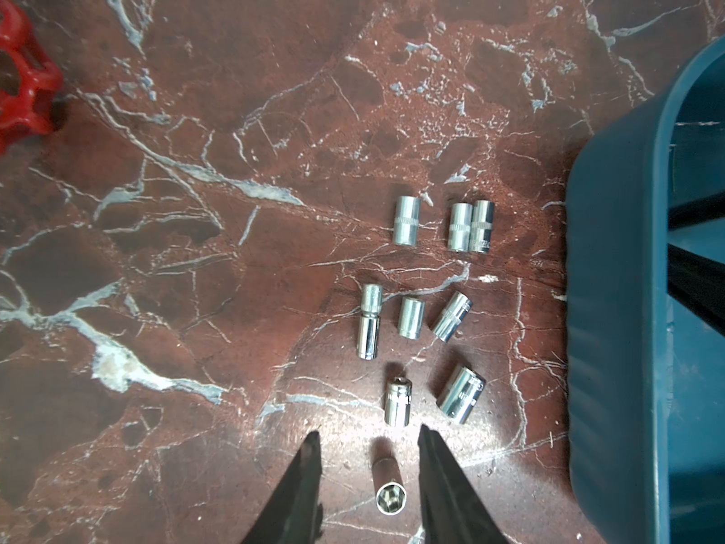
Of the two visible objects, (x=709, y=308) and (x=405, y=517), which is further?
(x=405, y=517)

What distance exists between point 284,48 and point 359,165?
6.8 cm

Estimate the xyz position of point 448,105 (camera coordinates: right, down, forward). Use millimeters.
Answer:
(48, -86, 167)

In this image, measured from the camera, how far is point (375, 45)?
16.3cm

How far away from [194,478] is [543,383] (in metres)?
0.200

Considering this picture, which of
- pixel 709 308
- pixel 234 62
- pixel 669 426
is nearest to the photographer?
pixel 709 308

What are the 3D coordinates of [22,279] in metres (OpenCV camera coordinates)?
(-0.167, 0.003, 0.156)

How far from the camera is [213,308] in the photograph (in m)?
0.162

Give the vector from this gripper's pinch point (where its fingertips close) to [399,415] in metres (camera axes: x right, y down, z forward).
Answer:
(0.016, 0.020, 0.063)

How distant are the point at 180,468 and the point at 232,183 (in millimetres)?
143

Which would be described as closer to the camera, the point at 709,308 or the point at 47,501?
the point at 709,308

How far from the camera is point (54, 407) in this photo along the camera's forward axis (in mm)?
159

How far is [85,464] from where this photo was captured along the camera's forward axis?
0.161 m

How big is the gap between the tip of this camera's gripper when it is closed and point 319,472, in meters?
0.018

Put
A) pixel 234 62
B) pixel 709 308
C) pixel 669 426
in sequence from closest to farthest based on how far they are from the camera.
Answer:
pixel 709 308
pixel 234 62
pixel 669 426

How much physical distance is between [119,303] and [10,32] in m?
0.109

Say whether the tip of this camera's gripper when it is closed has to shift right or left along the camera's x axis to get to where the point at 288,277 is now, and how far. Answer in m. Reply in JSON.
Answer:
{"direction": "left", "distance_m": 0.042}

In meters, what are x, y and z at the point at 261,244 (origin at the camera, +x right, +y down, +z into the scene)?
(-0.053, -0.014, 0.163)

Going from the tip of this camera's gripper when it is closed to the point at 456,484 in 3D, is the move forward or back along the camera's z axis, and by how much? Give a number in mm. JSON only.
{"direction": "back", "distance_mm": 26}

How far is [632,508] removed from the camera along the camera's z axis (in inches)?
4.91

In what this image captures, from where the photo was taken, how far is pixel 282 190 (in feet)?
0.534

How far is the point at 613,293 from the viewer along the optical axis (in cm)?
13.2

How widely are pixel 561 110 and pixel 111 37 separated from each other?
24.0cm

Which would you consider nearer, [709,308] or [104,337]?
[709,308]

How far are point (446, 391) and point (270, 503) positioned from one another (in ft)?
0.379

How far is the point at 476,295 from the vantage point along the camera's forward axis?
0.172 m

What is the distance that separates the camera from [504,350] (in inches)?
6.88
